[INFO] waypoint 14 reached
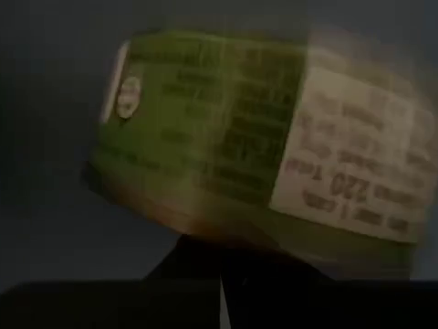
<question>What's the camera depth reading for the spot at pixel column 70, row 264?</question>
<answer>approximately 4.7 in</answer>
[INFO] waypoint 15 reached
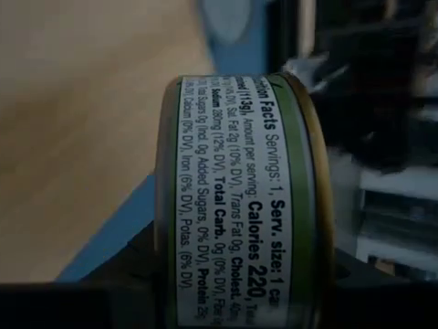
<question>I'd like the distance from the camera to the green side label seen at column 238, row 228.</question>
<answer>approximately 2.4 in</answer>
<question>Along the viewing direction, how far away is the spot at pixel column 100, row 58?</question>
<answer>approximately 5.0 in</answer>
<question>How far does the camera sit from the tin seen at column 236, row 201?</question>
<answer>approximately 2.4 in</answer>
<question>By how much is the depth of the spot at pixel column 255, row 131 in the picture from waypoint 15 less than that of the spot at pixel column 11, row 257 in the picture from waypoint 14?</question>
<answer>1.7 in</answer>
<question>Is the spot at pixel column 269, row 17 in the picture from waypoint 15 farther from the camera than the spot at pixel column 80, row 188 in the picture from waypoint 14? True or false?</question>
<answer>true</answer>
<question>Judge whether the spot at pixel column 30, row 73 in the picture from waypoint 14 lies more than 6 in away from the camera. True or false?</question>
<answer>false</answer>
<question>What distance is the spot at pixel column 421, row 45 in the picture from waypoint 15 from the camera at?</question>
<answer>approximately 75.9 in</answer>
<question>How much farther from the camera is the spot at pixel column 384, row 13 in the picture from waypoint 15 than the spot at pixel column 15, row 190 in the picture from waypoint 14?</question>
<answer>76.5 in</answer>
